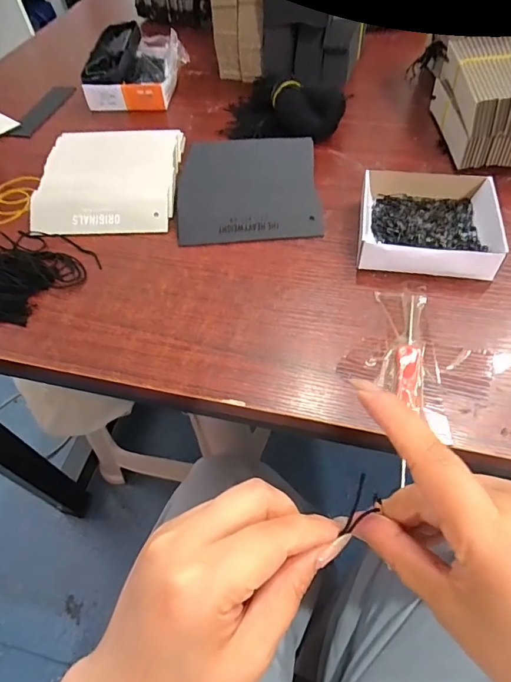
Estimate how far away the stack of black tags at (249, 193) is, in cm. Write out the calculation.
Opposite edges: (176, 194), (318, 195)
Physical span ≈ 13.0 cm
Span in the image = √((318 - 176)² + (195 - 194)²) = 142 px
Focal length ≈ 430 px
Distance from the camera = focal length · physical span / span in the image = 430 · 13.0 / 142 = 39.4 cm
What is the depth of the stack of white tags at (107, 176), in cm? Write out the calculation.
Opposite edges: (30, 198), (175, 195)
Physical span ≈ 14.0 cm
Span in the image = √((175 - 30)² + (198 - 195)²) = 145 px
Distance from the camera = focal length · physical span / span in the image = 430 · 14.0 / 145 = 41.5 cm
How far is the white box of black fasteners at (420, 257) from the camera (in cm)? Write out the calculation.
Opposite edges: (358, 226), (504, 227)
Physical span ≈ 12.2 cm
Span in the image = √((504 - 358)² + (227 - 226)²) = 146 px
Distance from the camera = focal length · physical span / span in the image = 430 · 12.2 / 146 = 35.9 cm
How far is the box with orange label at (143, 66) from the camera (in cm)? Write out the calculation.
Opposite edges: (86, 62), (189, 62)
Physical span ≈ 12.9 cm
Span in the image = 189 - 86 = 103 px
Distance from the camera = focal length · physical span / span in the image = 430 · 12.9 / 103 = 53.9 cm
